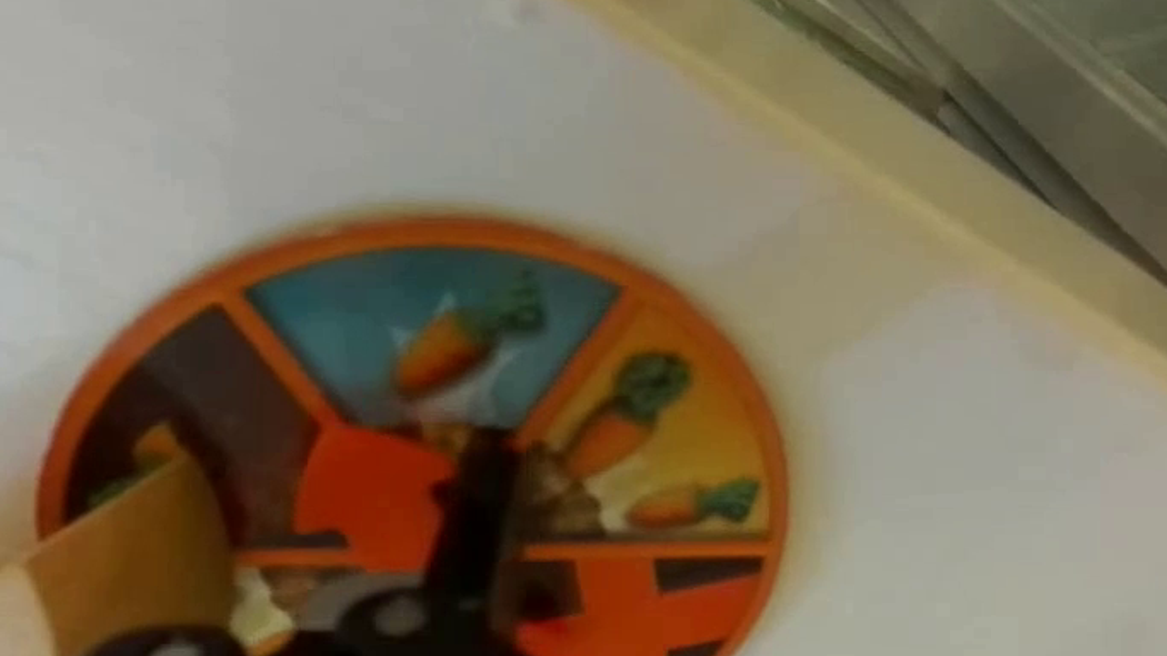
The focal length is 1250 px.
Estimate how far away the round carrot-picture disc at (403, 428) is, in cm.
16.0
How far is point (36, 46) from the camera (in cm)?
12.5
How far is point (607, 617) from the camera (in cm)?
18.1
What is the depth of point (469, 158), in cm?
13.9
